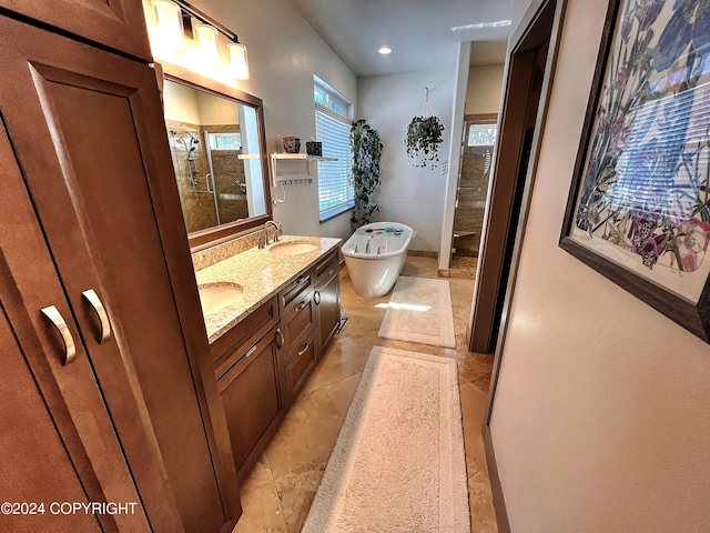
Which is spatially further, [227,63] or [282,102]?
[282,102]

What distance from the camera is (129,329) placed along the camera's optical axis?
0.71 m

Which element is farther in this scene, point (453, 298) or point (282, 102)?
point (453, 298)

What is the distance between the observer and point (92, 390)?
2.02 feet

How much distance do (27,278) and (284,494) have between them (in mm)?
1386

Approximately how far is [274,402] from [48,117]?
149 centimetres

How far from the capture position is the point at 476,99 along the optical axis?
3832 millimetres

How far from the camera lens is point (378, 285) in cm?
327

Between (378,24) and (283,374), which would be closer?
(283,374)

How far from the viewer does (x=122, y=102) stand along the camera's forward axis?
66 centimetres

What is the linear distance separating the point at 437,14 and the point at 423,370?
3.02 metres

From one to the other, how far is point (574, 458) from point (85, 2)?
1493mm

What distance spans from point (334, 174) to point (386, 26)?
171 centimetres

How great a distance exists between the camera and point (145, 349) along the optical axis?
76cm

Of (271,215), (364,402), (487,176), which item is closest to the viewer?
(364,402)

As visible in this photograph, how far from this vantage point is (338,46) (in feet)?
10.4

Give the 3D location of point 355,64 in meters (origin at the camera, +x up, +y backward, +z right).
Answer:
(2.66, -3.79, 0.01)

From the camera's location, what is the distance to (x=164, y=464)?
2.77 feet

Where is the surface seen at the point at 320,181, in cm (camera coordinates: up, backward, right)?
(105, -355, -43)

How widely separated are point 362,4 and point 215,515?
3378 mm

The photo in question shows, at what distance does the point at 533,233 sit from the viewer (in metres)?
1.13

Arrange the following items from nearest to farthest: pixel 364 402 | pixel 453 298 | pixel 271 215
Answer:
pixel 364 402, pixel 271 215, pixel 453 298

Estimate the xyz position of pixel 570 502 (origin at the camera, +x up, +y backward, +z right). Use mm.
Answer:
(-600, -730, 550)
